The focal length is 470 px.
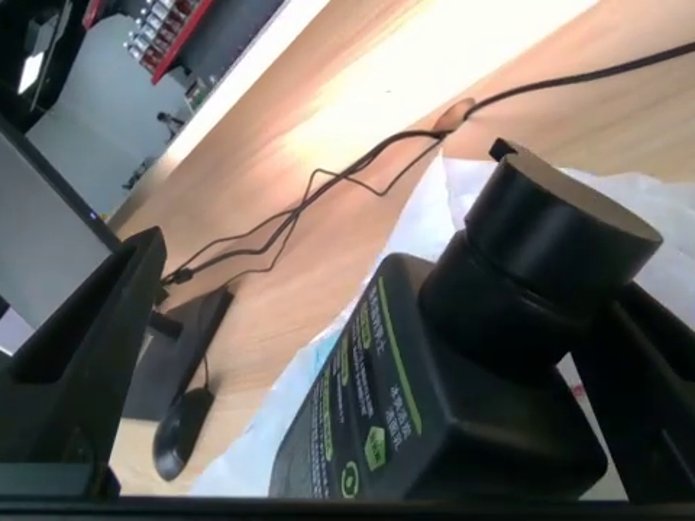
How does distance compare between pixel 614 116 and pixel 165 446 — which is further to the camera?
pixel 165 446

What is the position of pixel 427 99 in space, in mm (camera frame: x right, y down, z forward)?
(74, -150, 451)

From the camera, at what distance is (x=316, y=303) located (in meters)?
0.403

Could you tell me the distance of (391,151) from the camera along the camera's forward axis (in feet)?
1.503

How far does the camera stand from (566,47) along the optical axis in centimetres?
35.2

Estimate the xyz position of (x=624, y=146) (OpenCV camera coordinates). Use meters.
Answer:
(0.152, -0.063, 0.274)

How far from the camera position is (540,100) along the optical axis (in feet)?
1.123

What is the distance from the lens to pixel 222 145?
1.826 feet

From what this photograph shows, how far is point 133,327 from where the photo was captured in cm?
10.1

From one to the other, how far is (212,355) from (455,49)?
0.385 meters

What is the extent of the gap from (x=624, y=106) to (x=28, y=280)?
61.9 centimetres

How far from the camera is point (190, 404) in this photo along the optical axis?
443mm

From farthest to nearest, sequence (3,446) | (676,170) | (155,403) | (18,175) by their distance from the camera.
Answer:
(155,403), (18,175), (676,170), (3,446)

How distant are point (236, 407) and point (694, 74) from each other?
385 mm

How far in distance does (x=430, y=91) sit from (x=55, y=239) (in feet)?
1.219

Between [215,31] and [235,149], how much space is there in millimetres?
1710

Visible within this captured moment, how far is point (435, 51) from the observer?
1.355ft

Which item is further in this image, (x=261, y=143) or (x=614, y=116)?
(x=261, y=143)

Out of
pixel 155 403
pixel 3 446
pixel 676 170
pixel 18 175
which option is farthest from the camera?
pixel 155 403

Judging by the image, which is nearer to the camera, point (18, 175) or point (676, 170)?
point (676, 170)

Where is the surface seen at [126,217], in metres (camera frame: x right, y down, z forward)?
(-0.278, -0.054, 0.588)

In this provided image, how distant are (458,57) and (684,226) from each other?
0.305 metres

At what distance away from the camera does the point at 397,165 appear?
432 mm
